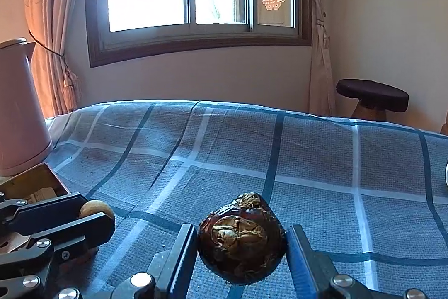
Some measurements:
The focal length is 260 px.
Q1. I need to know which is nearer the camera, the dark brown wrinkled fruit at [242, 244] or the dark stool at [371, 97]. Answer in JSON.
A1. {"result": "dark brown wrinkled fruit"}

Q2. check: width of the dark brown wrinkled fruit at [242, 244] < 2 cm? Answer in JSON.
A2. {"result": false}

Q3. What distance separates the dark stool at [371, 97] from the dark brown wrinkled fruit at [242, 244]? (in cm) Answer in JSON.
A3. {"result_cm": 187.8}

